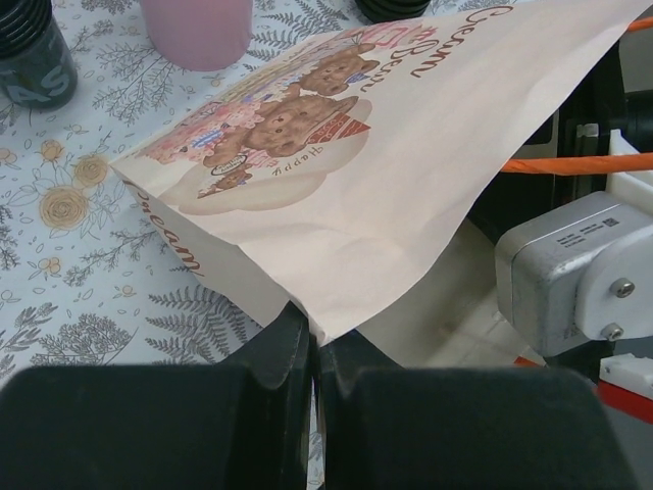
Q: In terms of distance to the camera, which is greater: the spot at <563, 240> or the spot at <95, 145>?
[A] the spot at <95, 145> [B] the spot at <563, 240>
A: [A]
Q: From the camera, how far is the spot at <466, 148>?
[A] 454 millimeters [B] 135 millimeters [C] 247 millimeters [D] 835 millimeters
A: [B]
Q: Estimate depth: the spot at <310, 308>.
[A] 105 millimeters [B] 177 millimeters
A: [A]
Q: camera to the spot at <53, 258> distance pls
[A] 212 millimeters [B] 342 millimeters [C] 552 millimeters
A: [B]
Q: The spot at <70, 424> vs the spot at <217, 297>: is the first one nearer the camera?
[A] Yes [B] No
A: [A]
